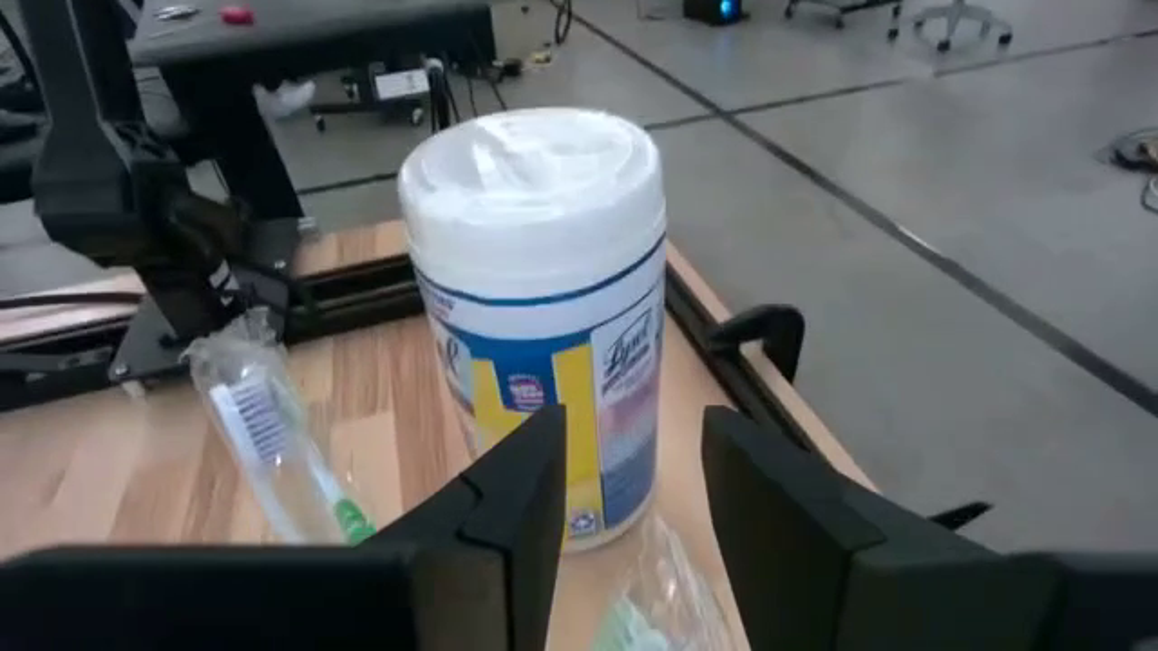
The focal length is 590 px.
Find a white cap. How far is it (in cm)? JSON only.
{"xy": [532, 187], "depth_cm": 21.1}
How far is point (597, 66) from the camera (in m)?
3.86
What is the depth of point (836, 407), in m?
1.51
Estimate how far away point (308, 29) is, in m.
0.78
